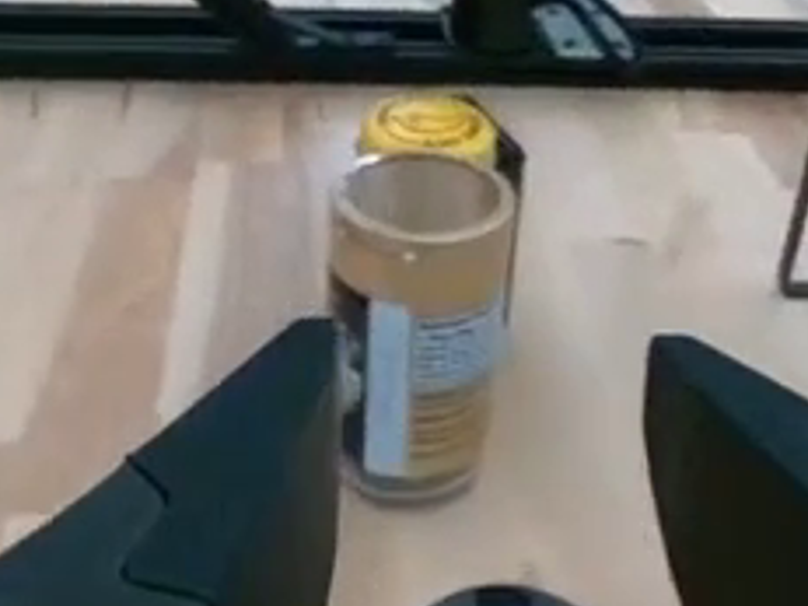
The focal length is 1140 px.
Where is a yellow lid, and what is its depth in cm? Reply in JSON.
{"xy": [414, 124], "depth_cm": 40.1}
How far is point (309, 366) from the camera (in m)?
0.094
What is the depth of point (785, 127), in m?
0.669
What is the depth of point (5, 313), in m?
0.477
